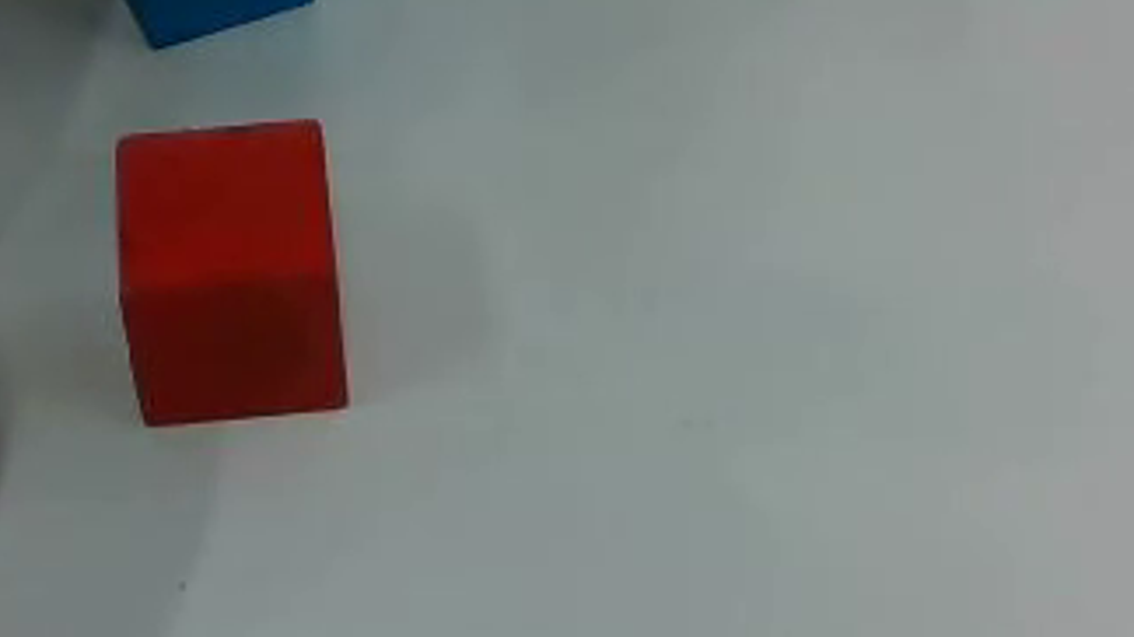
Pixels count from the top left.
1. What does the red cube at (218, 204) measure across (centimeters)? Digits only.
4.7
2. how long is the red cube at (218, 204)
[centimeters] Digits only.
6.6
